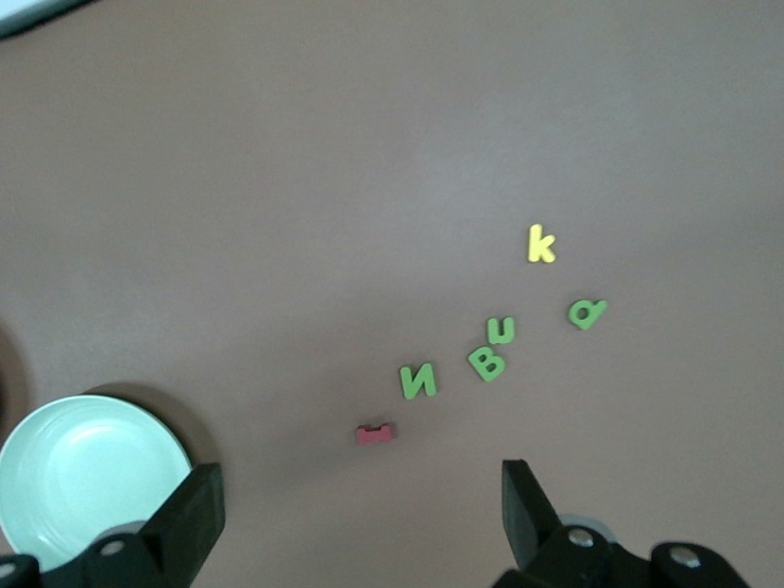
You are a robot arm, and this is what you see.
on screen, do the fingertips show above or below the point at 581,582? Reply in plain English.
The fingertips appear above the point at 581,582 in the camera image.
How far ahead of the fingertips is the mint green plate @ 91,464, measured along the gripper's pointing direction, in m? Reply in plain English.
Only counting the approach direction, the mint green plate @ 91,464 is forward of the fingertip plane by 0.294m.
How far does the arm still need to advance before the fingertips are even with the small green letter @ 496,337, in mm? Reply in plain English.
Along where the gripper points, the separation between its tips and the small green letter @ 496,337 is 273mm.
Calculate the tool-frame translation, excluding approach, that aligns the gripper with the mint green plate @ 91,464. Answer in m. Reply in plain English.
The sideways and vertical offset from the gripper's axis to the mint green plate @ 91,464 is 0.289m left and 0.144m down.
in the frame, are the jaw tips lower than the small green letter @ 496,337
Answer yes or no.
Yes.
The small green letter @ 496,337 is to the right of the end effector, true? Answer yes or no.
Yes.
